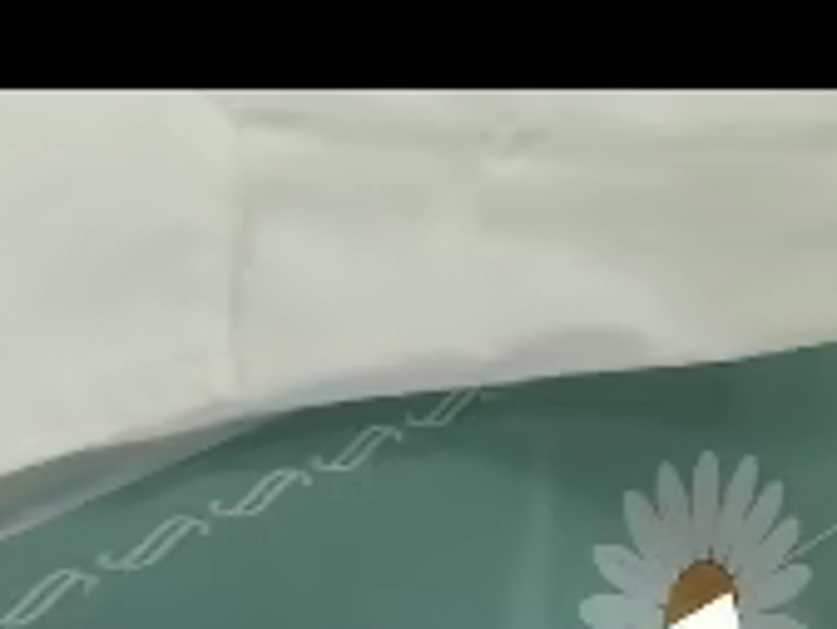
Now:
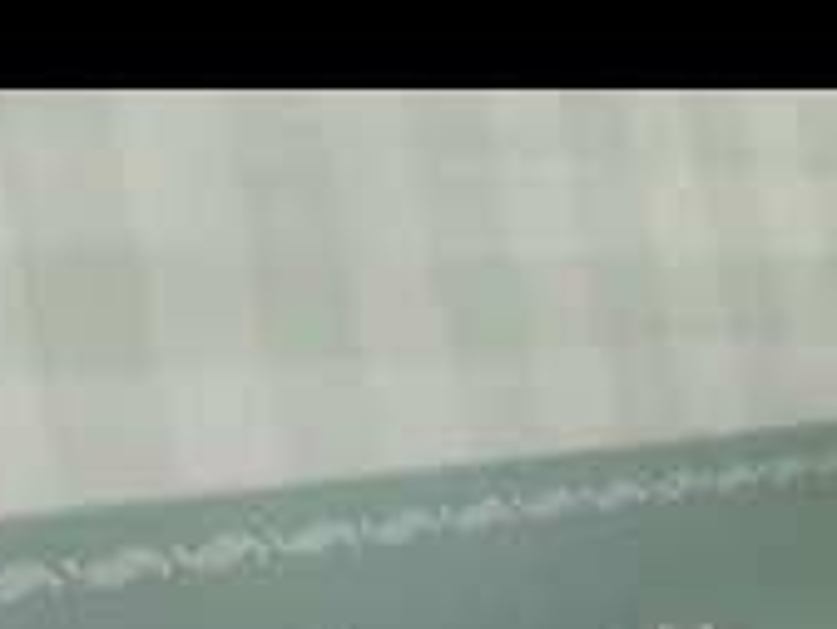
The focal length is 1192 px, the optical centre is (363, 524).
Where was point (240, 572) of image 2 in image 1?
[182, 556]
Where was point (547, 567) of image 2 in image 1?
[528, 440]
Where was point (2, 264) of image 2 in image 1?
out of view
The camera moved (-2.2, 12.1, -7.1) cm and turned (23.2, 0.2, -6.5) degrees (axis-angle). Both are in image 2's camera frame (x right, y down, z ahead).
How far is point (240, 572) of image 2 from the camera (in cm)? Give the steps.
Match in image 1: (182, 556)
Lens distortion: small
Corrected for the turn = (182, 556) rotated by (-23.2, -0.2, 6.5) degrees = (128, 1048)
Disparity in y = 1048 - 572 = 476 px
Pixels from centre = 1048 - 524 = 524 px
Depth = (focal length * move down - pixels from centre * move ahead) / disparity = (1192 * 12.1 - 524 * (-7.1)) / 476 = (14423.2 - (-3720.4)) / 476 = 18143.6 / 476 = 38.1 cm
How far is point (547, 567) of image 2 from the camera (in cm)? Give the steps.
Match in image 1: (528, 440)
Lens distortion: small
Corrected for the turn = (528, 440) rotated by (-23.2, -0.2, 6.5) degrees = (514, 958)
Disparity in y = 958 - 567 = 391 px
Pixels from centre = 958 - 524 = 434 px
Depth = (focal length * move down - pixels from centre * move ahead) / disparity = (1192 * 12.1 - 434 * (-7.1)) / 391 = (14423.2 - (-3081.4)) / 391 = 17504.6 / 391 = 44.8 cm
